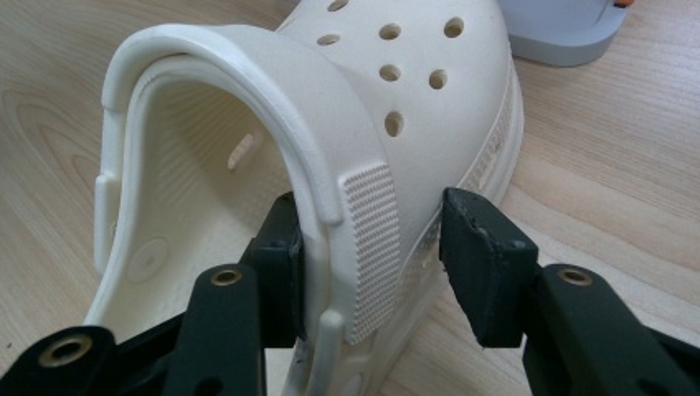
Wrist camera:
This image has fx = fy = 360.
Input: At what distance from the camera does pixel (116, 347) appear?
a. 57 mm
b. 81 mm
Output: a. 57 mm
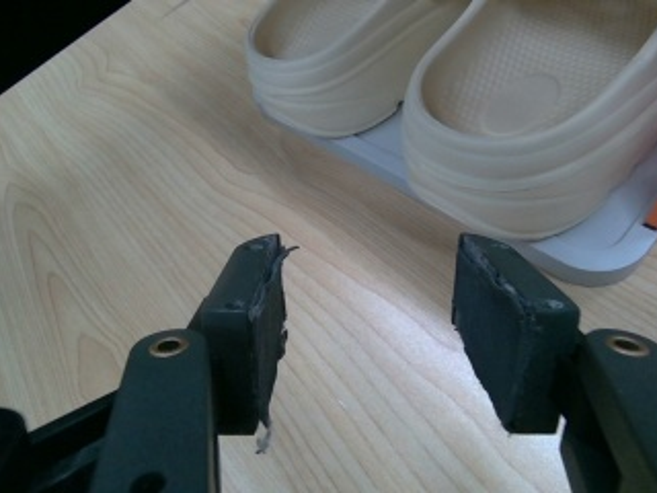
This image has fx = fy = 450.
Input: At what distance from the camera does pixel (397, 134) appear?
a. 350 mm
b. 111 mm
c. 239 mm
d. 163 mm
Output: c. 239 mm
